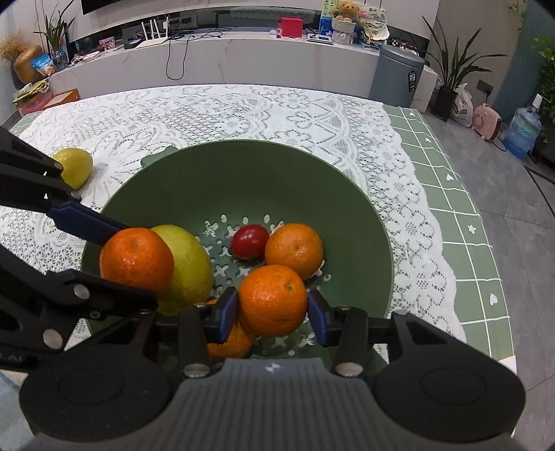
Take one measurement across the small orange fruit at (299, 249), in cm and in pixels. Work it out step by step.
Real size: about 4.4 cm
Endpoints: (270, 237), (322, 259)
Size in pixels = sqrt((322 - 270)^2 + (259 - 237)^2) = 56 px
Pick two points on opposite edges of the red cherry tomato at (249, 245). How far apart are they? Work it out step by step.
Real size: about 2.9 cm
Endpoints: (249, 224), (249, 259)
Size in pixels = 259 - 224 = 35 px
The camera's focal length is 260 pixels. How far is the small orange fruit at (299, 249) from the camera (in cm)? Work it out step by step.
Distance from the camera = focal length * real size / size in pixels = 260 * 4.4 / 56 = 20.4 cm
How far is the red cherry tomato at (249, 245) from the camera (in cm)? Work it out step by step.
Distance from the camera = focal length * real size / size in pixels = 260 * 2.9 / 35 = 21.5 cm
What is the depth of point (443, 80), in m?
1.226
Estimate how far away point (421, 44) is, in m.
1.171
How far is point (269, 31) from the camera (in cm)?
127.1
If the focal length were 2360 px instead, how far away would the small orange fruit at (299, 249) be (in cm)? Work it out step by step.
Distance from the camera = focal length * real size / size in pixels = 2360 * 4.4 / 56 = 185.4 cm
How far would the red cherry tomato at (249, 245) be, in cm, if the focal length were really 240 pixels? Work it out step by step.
Distance from the camera = focal length * real size / size in pixels = 240 * 2.9 / 35 = 19.9 cm
